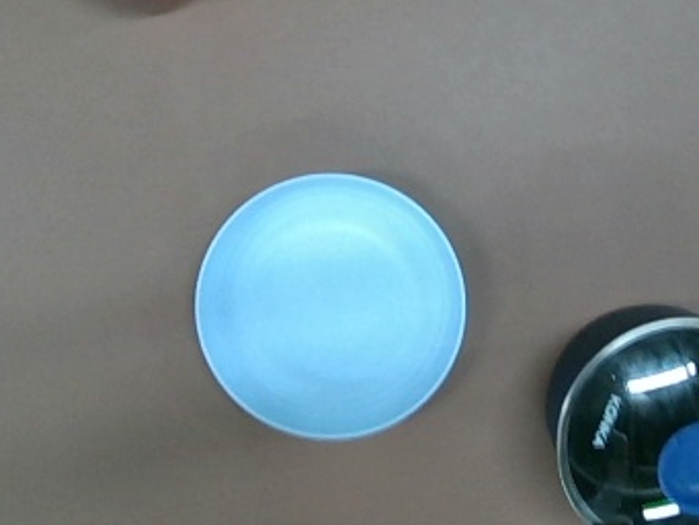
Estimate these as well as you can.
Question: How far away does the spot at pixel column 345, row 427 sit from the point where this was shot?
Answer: 60.8 cm.

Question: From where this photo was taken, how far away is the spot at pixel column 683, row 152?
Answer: 57.8 cm.

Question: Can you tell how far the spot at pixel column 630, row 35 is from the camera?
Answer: 57.0 cm.

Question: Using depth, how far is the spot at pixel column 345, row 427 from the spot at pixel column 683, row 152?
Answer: 33.0 cm.

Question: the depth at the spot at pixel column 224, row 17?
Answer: 59.6 cm.

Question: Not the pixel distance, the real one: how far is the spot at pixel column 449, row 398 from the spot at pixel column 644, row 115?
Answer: 26.3 cm.

